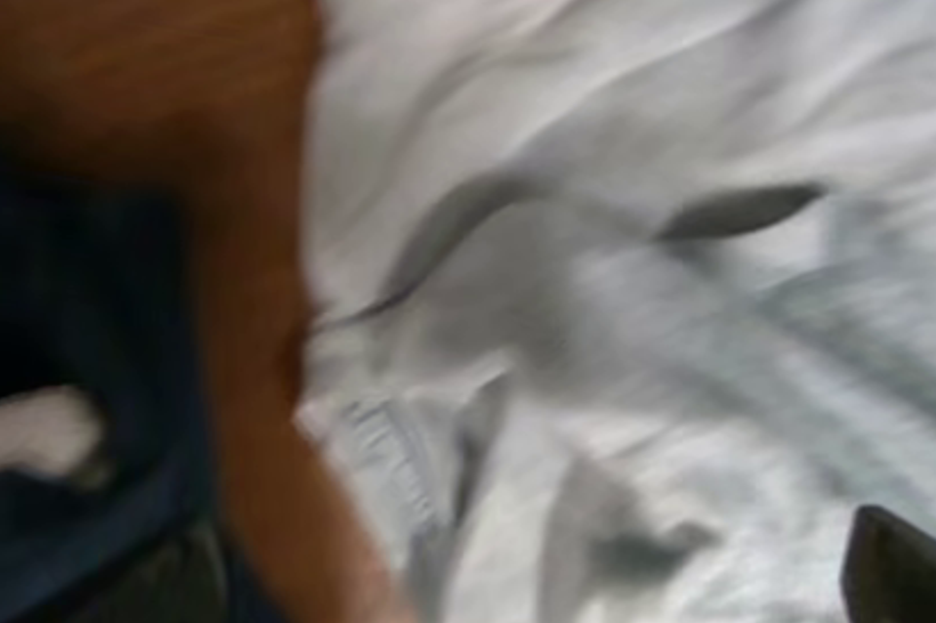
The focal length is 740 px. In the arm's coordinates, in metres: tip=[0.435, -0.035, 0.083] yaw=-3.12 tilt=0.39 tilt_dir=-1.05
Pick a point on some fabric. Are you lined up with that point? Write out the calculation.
Fabric: at (788, 179)
Going straight down, the gripper lands at: (603, 385)
Error right in the picture ≈ 0.041 m
Error up in the picture ≈ 0.050 m
Picture right, in the arm's axes = (cos(yaw), sin(yaw)) = (cos(-3.12), sin(-3.12)) = (-1.000, -0.022)
Picture up, in the arm's axes = (-sin(yaw), cos(yaw)) = (0.022, -1.000)
Move = error right · picture right + error up · picture up = 0.041 · (-1.000, -0.022) + 0.050 · (0.022, -1.000) = (-0.040, -0.051) m
Goal = tip + move = (0.435, -0.035) + (-0.040, -0.051) = (0.395, -0.086) m
Length of the move = √((-0.040)² + (-0.051)²) = 0.065 m
Lined up (within 0.02 m)? 0.065 ≥ 0.02, so no
